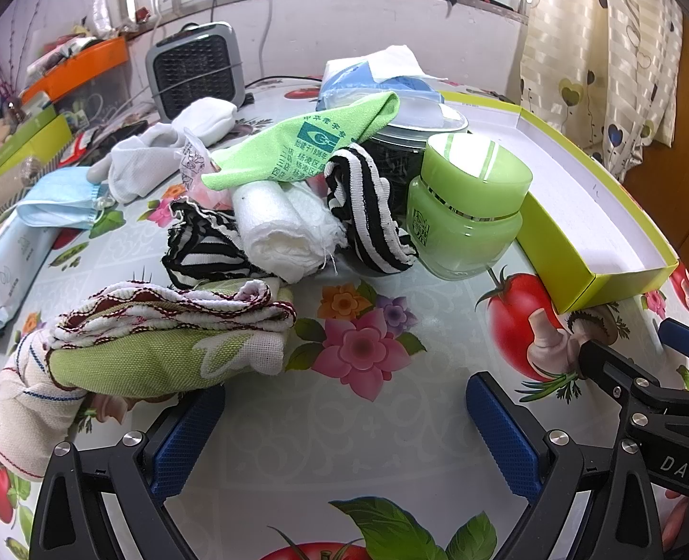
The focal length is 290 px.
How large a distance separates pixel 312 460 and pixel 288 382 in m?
0.033

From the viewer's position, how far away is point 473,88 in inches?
17.15

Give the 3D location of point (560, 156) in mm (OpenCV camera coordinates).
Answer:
(241, -142, 242)

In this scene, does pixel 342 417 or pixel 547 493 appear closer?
pixel 547 493

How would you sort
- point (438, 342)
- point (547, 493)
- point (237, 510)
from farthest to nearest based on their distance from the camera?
point (438, 342)
point (237, 510)
point (547, 493)

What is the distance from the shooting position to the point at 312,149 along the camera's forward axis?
12.5 cm

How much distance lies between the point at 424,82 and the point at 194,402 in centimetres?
22.8

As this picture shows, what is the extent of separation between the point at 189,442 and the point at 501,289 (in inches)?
6.19

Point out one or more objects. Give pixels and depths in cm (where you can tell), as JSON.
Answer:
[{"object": "rolled white towel", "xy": [283, 225], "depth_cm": 9.9}, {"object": "blue face mask", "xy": [55, 205]}, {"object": "bright green printed cloth", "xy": [297, 143], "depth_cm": 12.3}, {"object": "green jar", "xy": [469, 205], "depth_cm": 10.8}, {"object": "folded green-and-cream cloth", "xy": [154, 354], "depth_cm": 7.0}]

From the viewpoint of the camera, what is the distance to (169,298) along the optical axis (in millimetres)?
73

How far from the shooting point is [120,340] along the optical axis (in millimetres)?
68

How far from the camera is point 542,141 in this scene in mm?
265

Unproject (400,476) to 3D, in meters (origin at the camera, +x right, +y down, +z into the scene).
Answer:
(0.021, 0.071, 0.089)

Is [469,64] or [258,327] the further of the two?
[469,64]

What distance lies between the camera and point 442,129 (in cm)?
13.0

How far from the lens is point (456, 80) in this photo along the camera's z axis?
0.569m

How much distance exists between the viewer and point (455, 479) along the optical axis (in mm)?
86

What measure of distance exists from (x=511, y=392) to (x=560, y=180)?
0.771 ft
